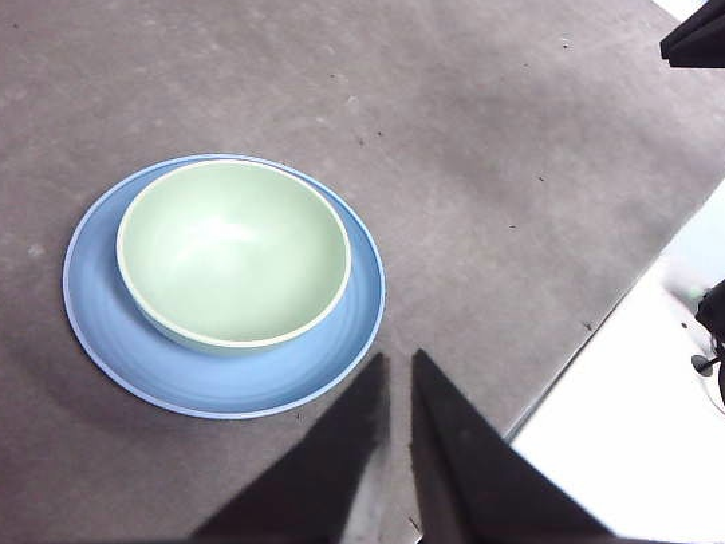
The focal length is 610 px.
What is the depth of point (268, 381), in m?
0.38
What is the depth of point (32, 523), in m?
0.30
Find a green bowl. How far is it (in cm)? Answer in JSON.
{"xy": [235, 251], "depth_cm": 43.1}
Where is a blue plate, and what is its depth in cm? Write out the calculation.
Position in the image: (190, 383)
Edges: (63, 286), (383, 286)
Span in the image = 383 - 63 = 320 px
Actual span ~ 20.3 cm
Distance from the camera = focal length * actual span / span in the image = 610 * 20.3 / 320 = 38.7 cm
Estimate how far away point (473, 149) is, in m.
0.59
